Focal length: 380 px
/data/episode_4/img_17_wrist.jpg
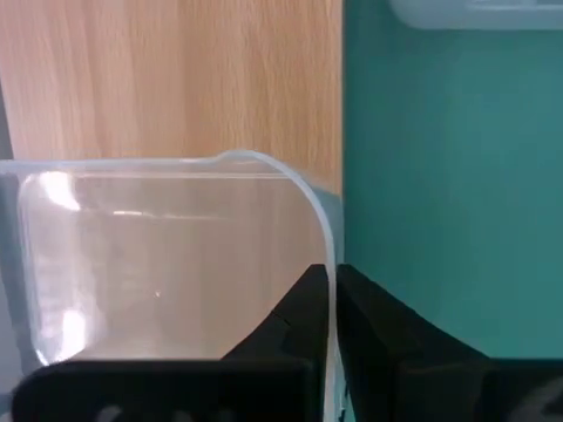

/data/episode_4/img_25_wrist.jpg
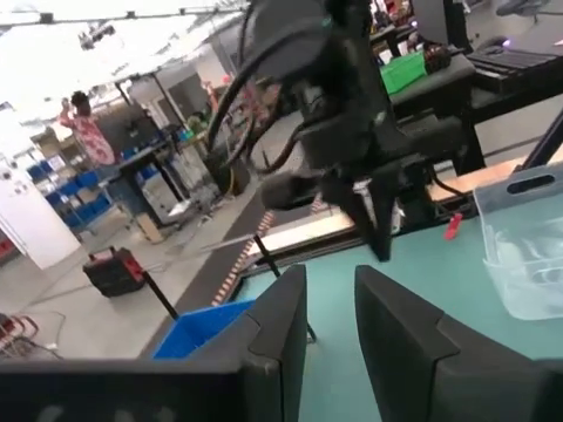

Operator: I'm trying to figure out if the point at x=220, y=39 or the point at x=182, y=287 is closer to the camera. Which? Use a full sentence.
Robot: Comparing the point at x=220, y=39 and the point at x=182, y=287, the smaller distance from the camera belongs to the point at x=182, y=287.
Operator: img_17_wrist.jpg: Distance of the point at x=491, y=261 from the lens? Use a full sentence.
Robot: Looking through the camera, the point at x=491, y=261 is about 22.6 cm away.
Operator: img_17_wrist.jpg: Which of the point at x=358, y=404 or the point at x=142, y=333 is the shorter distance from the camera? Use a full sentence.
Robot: Looking at the point at x=358, y=404 and the point at x=142, y=333, the camera sits closer to the point at x=358, y=404.
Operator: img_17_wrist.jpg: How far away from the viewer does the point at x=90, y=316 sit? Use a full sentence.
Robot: The camera is separated from the point at x=90, y=316 by 21.3 cm.
